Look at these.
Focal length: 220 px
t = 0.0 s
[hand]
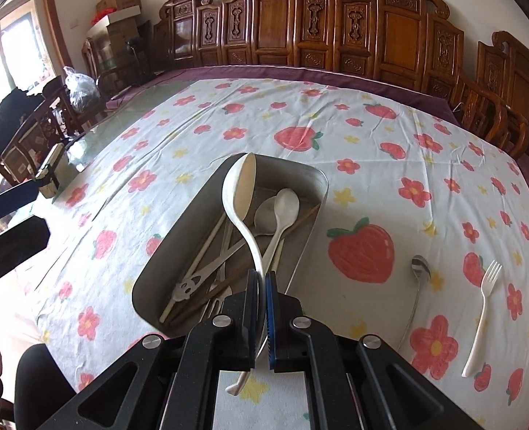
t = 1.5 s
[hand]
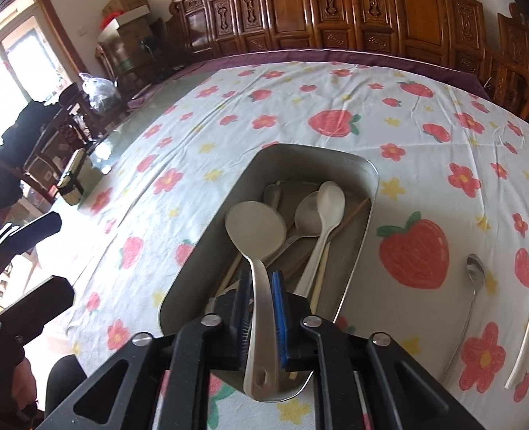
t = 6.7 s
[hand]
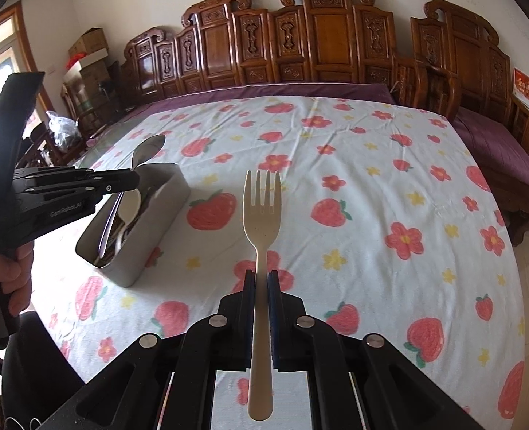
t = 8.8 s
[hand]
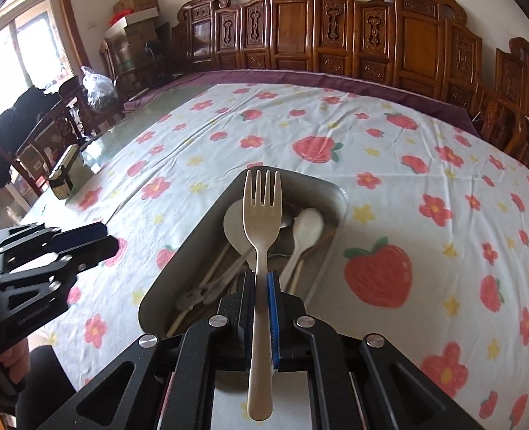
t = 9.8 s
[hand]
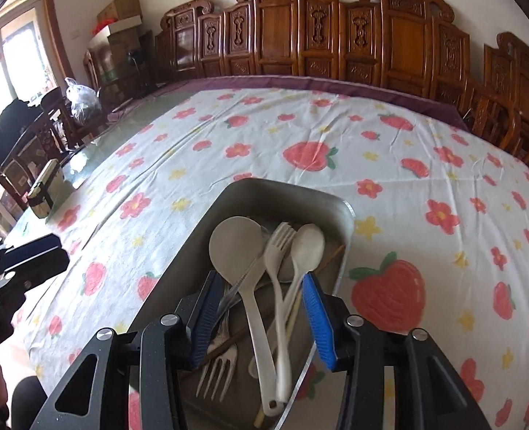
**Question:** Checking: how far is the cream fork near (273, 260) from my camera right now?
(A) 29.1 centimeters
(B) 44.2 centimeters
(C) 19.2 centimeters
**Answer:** (C)

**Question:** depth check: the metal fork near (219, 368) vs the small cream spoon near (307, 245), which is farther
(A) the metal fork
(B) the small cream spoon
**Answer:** (B)

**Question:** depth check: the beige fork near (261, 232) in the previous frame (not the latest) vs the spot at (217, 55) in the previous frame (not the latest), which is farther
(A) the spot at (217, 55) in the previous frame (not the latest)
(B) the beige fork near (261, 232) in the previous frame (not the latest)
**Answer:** (A)

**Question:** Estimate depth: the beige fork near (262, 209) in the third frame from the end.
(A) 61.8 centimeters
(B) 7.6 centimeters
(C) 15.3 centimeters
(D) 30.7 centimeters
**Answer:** (C)

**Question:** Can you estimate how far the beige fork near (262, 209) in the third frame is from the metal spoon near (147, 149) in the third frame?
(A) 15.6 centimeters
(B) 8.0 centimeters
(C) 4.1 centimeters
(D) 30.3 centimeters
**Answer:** (A)

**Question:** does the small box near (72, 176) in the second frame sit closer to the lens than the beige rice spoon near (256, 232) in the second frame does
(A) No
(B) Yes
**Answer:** (A)

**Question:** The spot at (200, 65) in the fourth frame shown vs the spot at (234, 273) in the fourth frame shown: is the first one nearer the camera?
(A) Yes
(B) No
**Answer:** (B)

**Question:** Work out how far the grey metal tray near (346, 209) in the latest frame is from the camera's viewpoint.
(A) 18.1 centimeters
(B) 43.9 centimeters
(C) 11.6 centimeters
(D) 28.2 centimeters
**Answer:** (A)

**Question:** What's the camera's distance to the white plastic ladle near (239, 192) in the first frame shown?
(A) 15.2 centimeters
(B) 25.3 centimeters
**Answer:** (A)

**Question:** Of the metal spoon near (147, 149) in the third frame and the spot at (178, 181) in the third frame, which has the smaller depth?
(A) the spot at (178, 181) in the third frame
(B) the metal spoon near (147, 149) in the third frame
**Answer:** (B)

